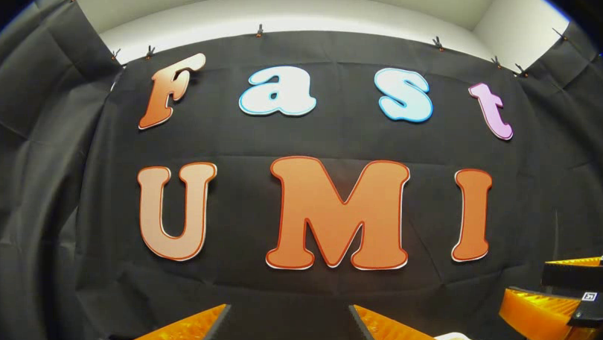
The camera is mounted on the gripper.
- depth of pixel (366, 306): 527 mm
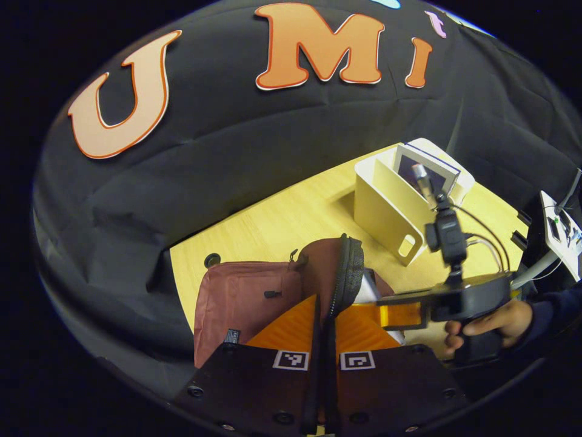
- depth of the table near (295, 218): 561 mm
